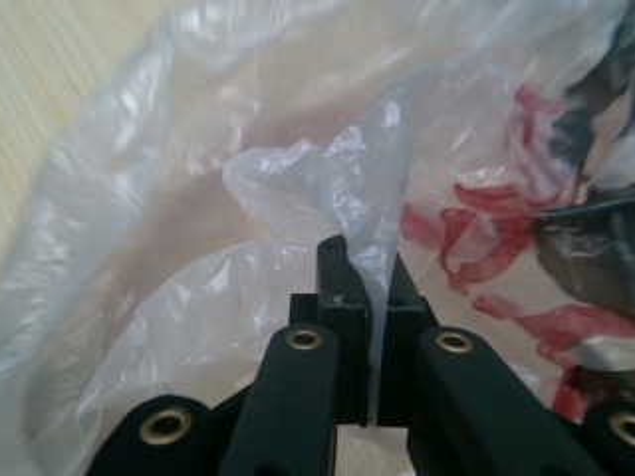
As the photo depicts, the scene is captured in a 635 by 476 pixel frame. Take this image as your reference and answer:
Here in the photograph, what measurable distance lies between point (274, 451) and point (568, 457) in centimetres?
3.3

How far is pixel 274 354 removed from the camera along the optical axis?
6.8 cm

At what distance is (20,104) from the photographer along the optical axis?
0.995ft

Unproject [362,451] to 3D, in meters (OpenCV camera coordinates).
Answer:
(0.019, 0.093, 0.188)

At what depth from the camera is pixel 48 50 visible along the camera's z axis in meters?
0.33

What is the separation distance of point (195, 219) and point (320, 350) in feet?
0.64

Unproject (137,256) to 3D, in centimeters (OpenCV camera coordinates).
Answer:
(-10.1, 1.1, 24.0)

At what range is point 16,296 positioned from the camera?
0.23m

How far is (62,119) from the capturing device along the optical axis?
0.29 m

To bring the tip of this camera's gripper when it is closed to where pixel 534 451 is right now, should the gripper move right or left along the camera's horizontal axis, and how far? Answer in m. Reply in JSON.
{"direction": "right", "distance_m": 0.018}

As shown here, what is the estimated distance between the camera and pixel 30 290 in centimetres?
23.5

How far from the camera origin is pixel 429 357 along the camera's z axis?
0.225 ft

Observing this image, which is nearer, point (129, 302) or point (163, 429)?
point (163, 429)

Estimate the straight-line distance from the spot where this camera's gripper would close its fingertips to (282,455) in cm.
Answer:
6.7

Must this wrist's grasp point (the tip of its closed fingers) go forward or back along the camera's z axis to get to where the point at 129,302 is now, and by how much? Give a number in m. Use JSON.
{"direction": "forward", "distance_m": 0.119}

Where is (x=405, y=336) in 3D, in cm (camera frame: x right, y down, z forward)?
(1.6, 1.8, 7.8)

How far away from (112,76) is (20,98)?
0.07 metres

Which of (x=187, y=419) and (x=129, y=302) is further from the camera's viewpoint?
(x=129, y=302)

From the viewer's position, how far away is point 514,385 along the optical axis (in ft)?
0.20

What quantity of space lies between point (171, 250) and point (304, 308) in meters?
0.17

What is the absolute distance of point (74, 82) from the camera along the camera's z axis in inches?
12.08

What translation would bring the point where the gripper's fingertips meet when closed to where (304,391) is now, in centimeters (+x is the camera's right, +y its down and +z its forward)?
(-0.8, 1.5, -5.3)

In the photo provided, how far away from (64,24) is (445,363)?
0.40 metres

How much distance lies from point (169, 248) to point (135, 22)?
0.659ft
